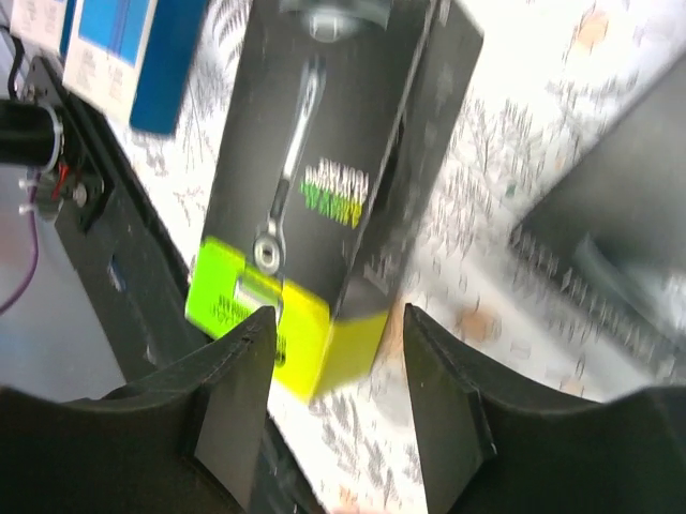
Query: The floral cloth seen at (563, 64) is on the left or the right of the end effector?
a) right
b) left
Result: a)
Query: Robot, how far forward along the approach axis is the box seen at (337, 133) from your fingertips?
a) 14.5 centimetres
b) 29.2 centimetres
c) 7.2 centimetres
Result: c)
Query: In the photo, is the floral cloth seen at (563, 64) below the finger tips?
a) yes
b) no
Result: b)
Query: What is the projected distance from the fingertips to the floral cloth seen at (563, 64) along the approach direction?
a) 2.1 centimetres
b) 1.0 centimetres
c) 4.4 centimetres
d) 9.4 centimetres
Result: d)
